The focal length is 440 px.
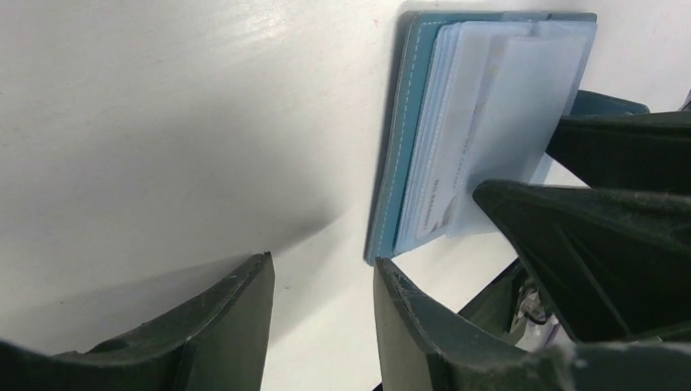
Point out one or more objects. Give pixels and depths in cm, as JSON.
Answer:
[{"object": "card holder", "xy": [408, 138], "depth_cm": 16.5}]

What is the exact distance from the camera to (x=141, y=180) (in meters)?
0.109

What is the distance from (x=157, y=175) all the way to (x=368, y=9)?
80 millimetres

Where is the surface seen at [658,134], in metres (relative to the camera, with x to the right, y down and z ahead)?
(0.140, -0.027, 0.198)

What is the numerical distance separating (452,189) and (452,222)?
20mm

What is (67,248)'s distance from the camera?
103 millimetres

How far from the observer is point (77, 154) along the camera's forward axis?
0.097m

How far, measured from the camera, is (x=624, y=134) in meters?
0.207

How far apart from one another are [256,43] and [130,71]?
33 mm

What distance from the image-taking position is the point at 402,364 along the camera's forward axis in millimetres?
78

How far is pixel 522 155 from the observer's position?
0.223m

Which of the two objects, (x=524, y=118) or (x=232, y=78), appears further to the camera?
(x=524, y=118)

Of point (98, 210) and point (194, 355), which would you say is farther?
point (98, 210)

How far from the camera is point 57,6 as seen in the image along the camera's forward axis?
84 millimetres

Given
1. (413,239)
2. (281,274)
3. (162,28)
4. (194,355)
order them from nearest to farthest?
(194,355), (162,28), (281,274), (413,239)

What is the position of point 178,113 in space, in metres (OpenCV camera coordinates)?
(-0.042, -0.020, 0.109)

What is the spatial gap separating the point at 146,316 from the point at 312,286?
66 millimetres

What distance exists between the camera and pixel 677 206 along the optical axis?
149mm
